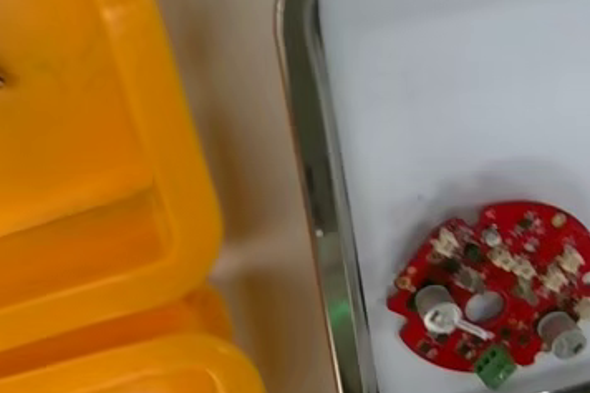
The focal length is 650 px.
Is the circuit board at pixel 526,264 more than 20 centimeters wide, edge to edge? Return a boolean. false
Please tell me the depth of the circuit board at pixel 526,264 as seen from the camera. 279 millimeters
